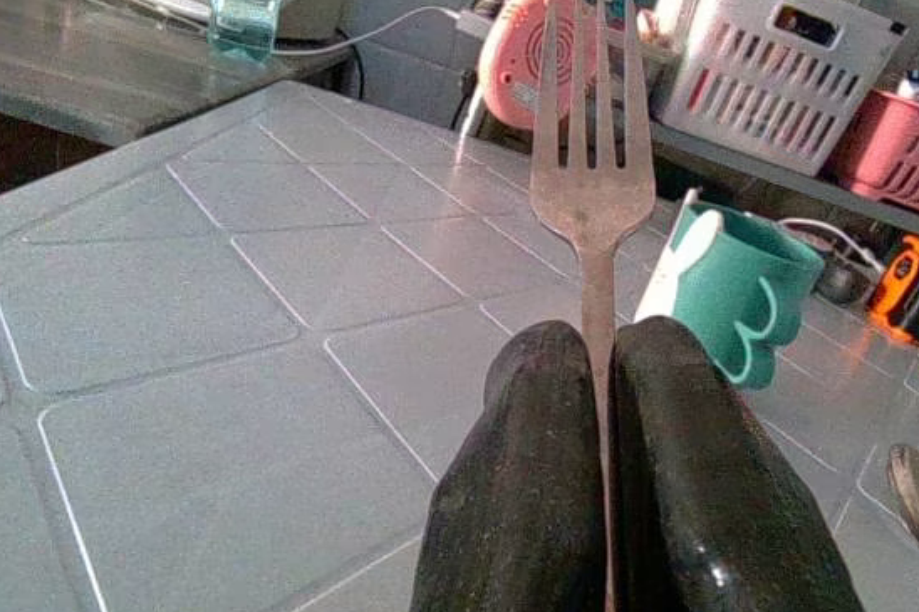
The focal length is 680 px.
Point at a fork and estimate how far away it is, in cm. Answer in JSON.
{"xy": [597, 203], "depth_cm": 12.8}
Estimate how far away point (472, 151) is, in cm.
74.4
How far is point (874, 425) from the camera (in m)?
0.447
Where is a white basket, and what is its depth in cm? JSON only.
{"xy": [772, 76], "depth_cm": 78.7}
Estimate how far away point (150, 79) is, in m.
0.583
